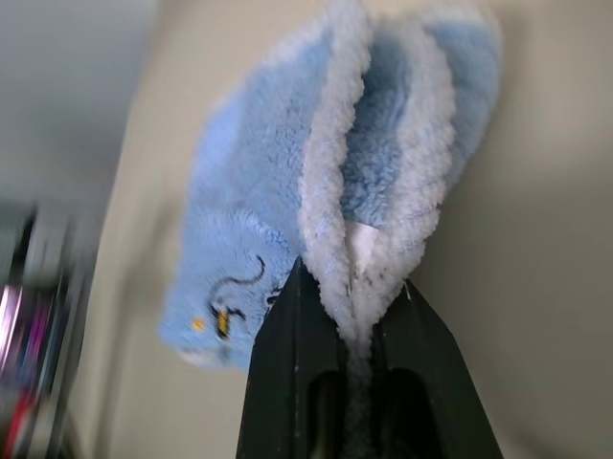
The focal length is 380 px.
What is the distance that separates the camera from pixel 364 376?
6.5 cm

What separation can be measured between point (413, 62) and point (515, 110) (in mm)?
28

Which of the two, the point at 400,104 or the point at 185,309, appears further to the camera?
the point at 185,309

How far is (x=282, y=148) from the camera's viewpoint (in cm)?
11.0

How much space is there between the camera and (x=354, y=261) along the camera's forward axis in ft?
0.229

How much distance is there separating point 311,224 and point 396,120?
2.9 centimetres

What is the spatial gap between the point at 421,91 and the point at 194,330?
112 mm

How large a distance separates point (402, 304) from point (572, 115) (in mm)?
58

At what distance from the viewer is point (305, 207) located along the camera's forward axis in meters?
0.075

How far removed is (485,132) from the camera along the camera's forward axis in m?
0.087

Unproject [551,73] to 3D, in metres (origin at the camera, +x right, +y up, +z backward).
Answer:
(0.056, 0.035, -0.085)

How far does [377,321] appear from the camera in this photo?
0.065 meters

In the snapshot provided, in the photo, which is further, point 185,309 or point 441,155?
point 185,309

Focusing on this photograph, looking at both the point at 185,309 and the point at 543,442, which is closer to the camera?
the point at 543,442

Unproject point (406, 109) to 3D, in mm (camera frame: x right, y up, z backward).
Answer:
(22, 25, -78)

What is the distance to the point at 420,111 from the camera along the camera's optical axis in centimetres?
7.7

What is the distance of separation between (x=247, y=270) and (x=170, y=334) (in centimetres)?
5.6

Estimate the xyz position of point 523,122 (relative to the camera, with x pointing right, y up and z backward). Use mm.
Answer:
(51, 24, -86)

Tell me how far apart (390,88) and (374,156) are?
0.054 ft

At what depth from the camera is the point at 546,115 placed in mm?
85

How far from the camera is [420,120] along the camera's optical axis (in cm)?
7.6
